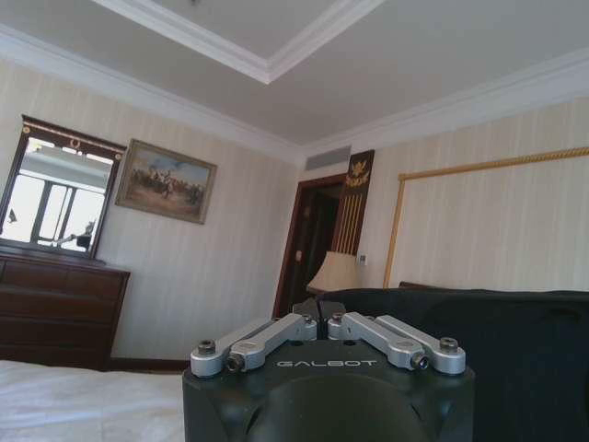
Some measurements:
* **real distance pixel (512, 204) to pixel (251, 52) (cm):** 200
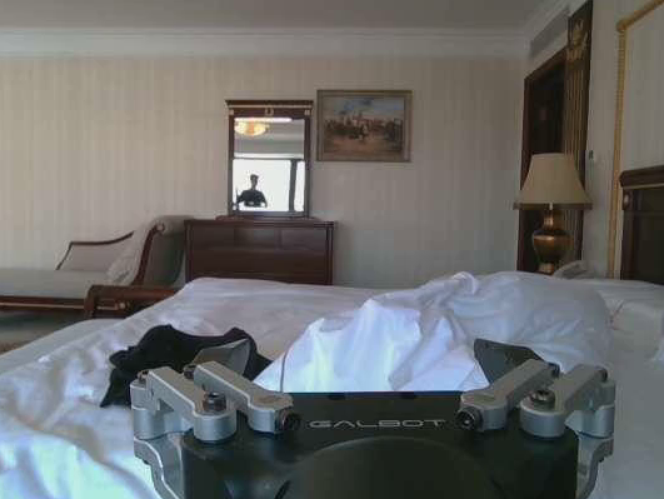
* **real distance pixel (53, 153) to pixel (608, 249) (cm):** 437
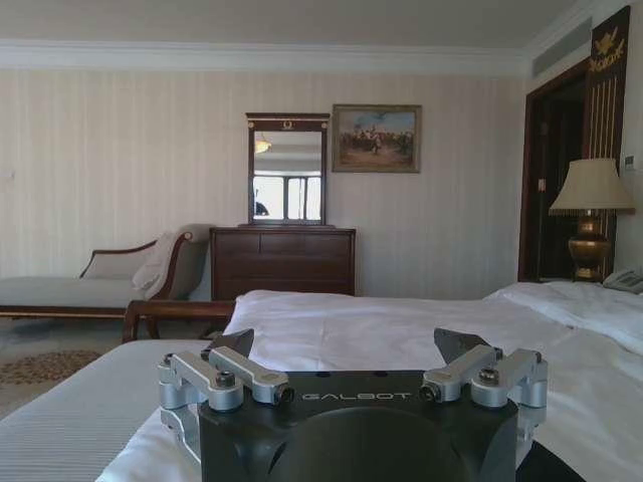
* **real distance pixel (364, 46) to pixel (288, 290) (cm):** 223
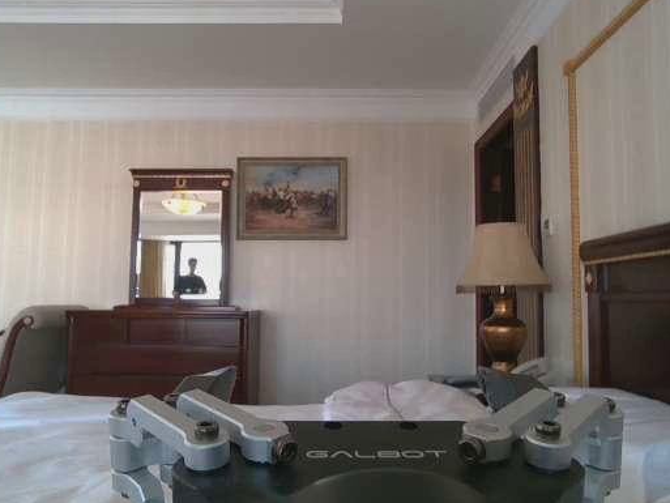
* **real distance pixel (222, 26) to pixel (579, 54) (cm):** 187
